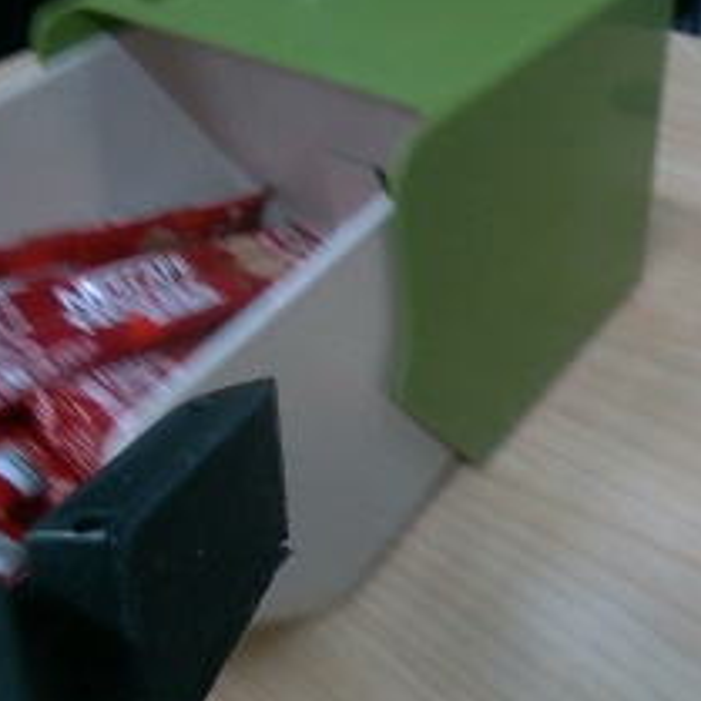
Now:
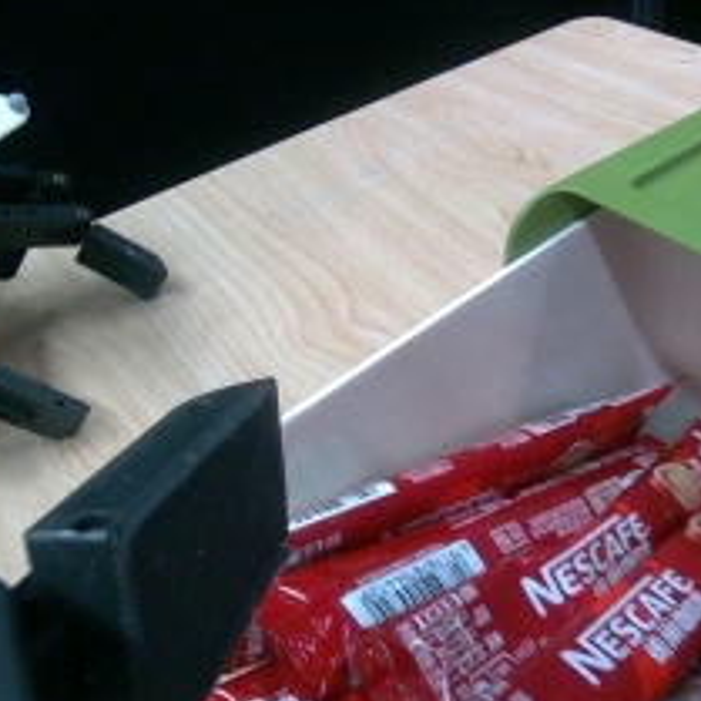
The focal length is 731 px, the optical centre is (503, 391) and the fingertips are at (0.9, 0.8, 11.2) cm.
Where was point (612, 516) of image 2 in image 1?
[158, 259]
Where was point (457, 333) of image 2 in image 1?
[3, 128]
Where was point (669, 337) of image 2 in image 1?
[243, 148]
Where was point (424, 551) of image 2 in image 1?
out of view
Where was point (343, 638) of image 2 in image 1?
out of view
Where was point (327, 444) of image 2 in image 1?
out of view
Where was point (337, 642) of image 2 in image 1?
out of view
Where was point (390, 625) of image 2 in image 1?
out of view
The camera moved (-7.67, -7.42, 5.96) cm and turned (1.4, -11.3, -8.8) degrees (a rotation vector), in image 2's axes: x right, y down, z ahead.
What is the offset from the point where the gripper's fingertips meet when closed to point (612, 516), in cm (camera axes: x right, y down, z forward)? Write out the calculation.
Same point in image 1: (158, 259)
Lens distortion: small
Corrected for the turn = (158, 259) rotated by (-1.4, 11.3, 8.8) degrees = (342, 248)
Disparity in x = 342 - 612 = -270 px
Pixels from centre = 342 - 503 = -161 px
Depth = (focal length * move right - pixels from centre * move ahead) / disparity = (731 * (-7.67) - (-161) * 5.96) / (-270) = (-5606.77 - (-959.56)) / (-270) = -4647.21 / (-270) = 17.2 cm
Right of the camera = (x - centre x) * depth / focal length = (612 - 503) * 17.2 / 731 = 2.6 cm
Down from the camera = (y - centre y) * depth / focal length = (516 - 391) * 17.2 / 731 = 2.9 cm
From the fingertips = (right, down, depth) - fingertips = (2.6, 2.9, 17.2) - (0.9, 0.8, 11.2) = (1.7, 2.1, 6.0) cm
Between the fingers? no
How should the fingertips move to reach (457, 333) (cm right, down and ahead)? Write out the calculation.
Same point in image 1: (3, 128)
Lens distortion: small
Corrected for the turn = (3, 128) rotated by (-1.4, 11.3, 8.8) degrees = (232, 117)
Disparity in x = 232 - 457 = -225 px
Pixels from centre = 232 - 503 = -271 px
Depth = (focal length * move right - pixels from centre * move ahead) / disparity = (731 * (-7.67) - (-271) * 5.96) / (-225) = (-5606.77 - (-1615.16)) / (-225) = -3991.61 / (-225) = 17.7 cm
Right of the camera = (x - centre x) * depth / focal length = (457 - 503) * 17.7 / 731 = -1.1 cm
Down from the camera = (y - centre y) * depth / focal length = (333 - 391) * 17.7 / 731 = -1.4 cm
From the fingertips = (right, down, depth) - fingertips = (-1.1, -1.4, 17.7) - (0.9, 0.8, 11.2) = (-2.0, -2.2, 6.5) cm
Between the fingers? no
